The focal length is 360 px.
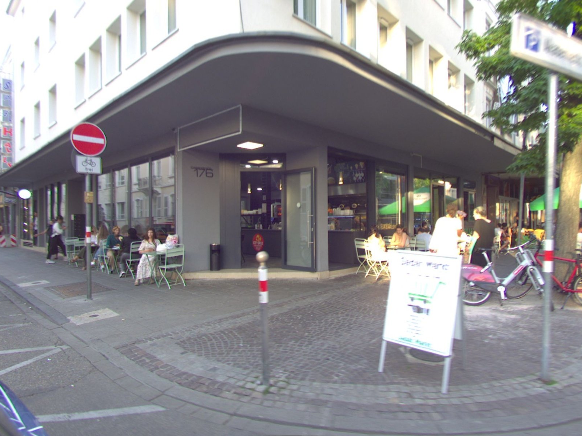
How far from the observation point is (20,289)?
830cm

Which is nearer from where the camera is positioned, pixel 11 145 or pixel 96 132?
pixel 96 132

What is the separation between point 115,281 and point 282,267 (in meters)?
4.00

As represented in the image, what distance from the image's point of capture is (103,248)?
10.0 meters

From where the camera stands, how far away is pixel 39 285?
8.68 m

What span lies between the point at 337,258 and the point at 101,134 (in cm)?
641

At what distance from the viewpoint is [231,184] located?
8.90 metres

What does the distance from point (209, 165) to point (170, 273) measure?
261cm

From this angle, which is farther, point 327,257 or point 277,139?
point 327,257

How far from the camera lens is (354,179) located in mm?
11542

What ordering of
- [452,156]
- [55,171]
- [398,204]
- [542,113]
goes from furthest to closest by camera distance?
[398,204], [55,171], [452,156], [542,113]

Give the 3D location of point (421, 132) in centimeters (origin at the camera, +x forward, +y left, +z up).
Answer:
(890, -322, 206)

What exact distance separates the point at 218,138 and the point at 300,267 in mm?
3383

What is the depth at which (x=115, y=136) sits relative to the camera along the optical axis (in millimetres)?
9080

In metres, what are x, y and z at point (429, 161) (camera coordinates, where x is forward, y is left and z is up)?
(12.36, -4.74, 1.87)

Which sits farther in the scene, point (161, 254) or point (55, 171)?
point (55, 171)

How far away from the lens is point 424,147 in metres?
10.8

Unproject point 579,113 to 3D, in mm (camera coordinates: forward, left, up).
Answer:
(6098, -4882, 1718)

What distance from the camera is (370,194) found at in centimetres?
1207

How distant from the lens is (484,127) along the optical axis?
9.09m

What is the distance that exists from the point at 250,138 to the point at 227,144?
726mm

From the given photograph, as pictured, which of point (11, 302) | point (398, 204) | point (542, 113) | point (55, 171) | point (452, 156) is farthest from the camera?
point (398, 204)

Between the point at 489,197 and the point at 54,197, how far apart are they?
20.8m
